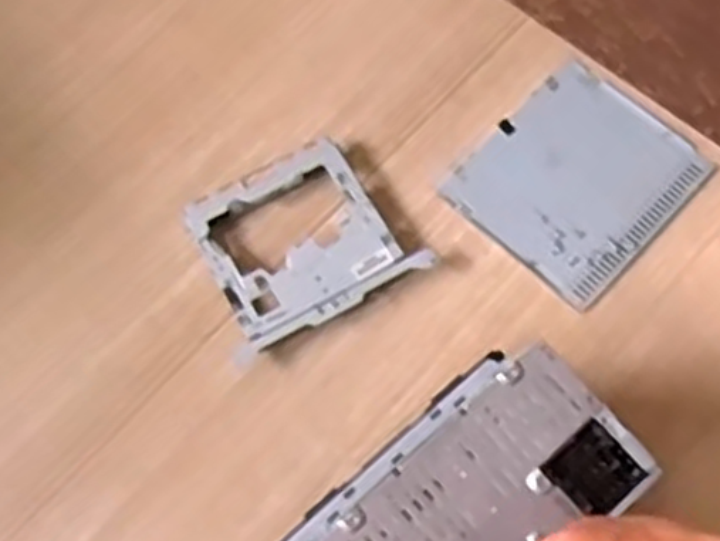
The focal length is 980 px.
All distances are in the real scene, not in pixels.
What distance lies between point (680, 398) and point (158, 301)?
0.423 metres

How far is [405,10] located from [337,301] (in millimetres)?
303

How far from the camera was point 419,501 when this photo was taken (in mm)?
546

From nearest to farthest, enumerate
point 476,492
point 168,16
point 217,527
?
point 476,492 → point 217,527 → point 168,16

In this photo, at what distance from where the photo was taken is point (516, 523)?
546 mm

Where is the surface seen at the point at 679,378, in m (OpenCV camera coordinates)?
(0.246, 0.083, 0.768)

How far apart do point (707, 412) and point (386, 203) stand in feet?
0.988

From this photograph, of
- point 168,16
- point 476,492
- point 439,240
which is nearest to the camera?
point 476,492

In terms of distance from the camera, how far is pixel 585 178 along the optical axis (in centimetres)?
84.0

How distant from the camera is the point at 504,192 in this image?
2.734 feet

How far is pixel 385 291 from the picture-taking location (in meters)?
0.799

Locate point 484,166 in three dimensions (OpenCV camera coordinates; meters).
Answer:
(0.107, -0.089, 0.843)

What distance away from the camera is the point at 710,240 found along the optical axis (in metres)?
0.813

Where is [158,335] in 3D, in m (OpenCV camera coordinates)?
(-0.165, 0.053, 0.808)

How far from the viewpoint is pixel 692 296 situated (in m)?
0.794

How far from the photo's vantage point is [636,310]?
791 millimetres

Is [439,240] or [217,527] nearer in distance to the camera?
[217,527]

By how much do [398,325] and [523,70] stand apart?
26.8 centimetres

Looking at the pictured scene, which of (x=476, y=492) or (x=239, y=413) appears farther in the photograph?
(x=239, y=413)

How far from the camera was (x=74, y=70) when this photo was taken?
0.901m

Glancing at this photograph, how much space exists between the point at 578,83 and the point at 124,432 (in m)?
0.487

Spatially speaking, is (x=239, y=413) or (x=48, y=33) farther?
(x=48, y=33)

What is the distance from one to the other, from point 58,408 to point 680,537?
1.784 feet
